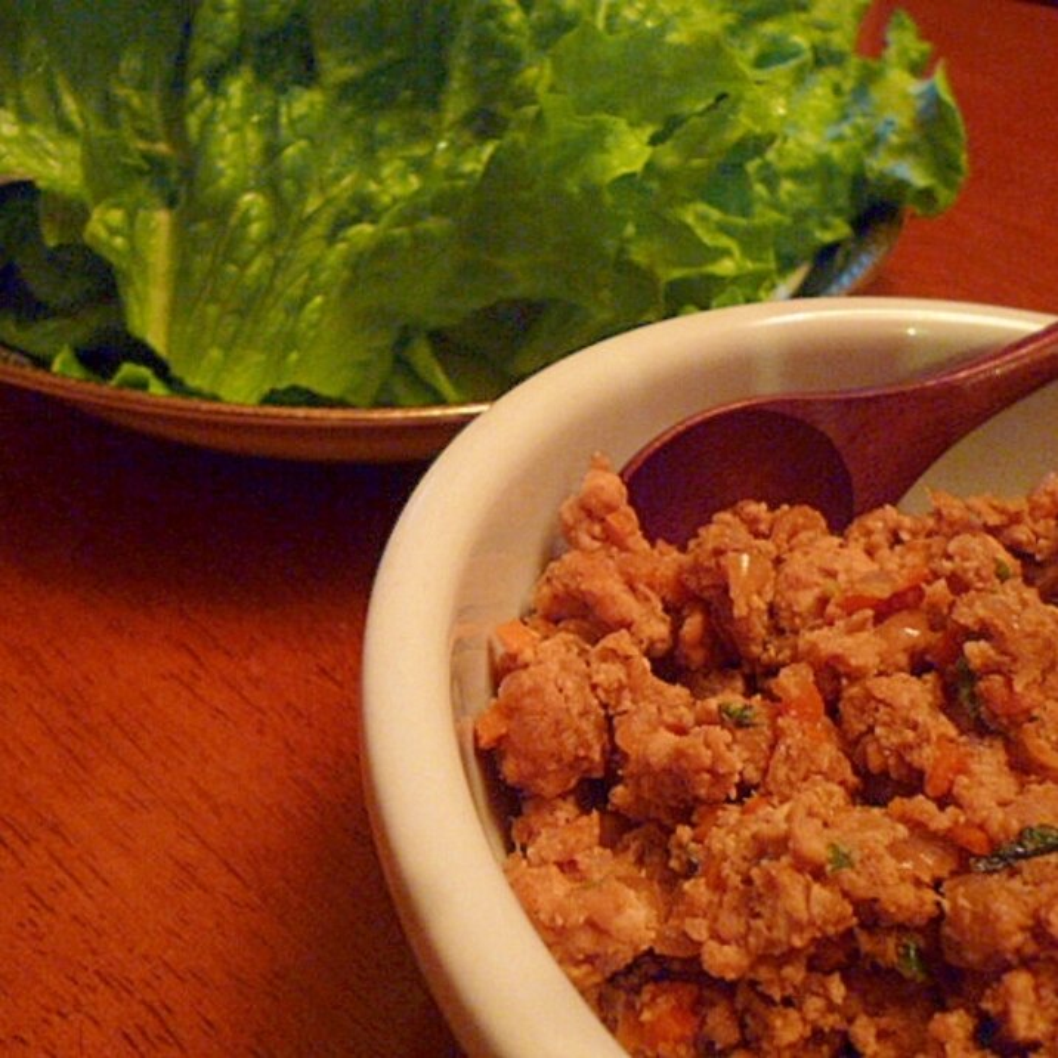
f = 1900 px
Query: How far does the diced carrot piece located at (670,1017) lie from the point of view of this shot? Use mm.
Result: 263 mm.
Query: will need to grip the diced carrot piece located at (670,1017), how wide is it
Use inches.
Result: 0.3 in.
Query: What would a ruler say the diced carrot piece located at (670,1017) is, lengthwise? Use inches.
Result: 0.4 in.
